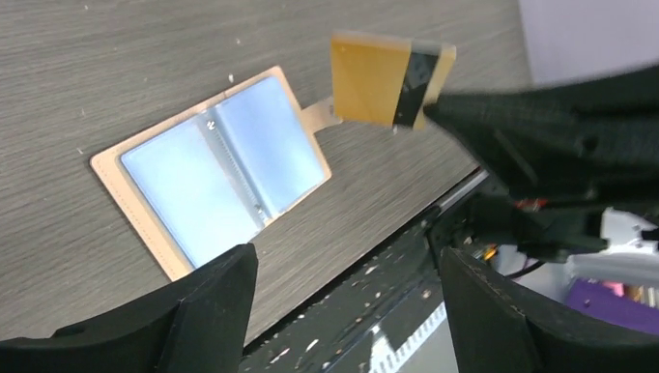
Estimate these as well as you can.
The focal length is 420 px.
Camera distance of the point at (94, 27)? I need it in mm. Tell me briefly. Its depth is about 260 mm.
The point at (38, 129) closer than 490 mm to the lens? yes
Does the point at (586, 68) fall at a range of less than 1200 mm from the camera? yes
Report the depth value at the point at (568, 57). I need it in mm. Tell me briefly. Around 635 mm.
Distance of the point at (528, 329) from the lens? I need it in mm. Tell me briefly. 74 mm, roughly.
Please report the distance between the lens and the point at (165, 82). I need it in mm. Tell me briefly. Estimated at 287 mm.
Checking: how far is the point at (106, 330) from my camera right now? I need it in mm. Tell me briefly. 72 mm or so.
